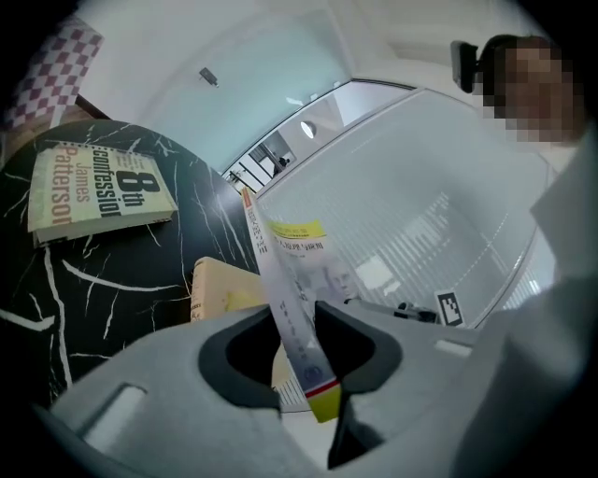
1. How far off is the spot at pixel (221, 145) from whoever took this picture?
119.0 centimetres
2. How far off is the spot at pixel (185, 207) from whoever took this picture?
25.7 centimetres
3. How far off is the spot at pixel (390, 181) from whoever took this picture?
59.7 centimetres
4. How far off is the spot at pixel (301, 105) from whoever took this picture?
119.0 centimetres
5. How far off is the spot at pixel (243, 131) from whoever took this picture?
118.1 centimetres
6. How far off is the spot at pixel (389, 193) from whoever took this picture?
58.2 centimetres
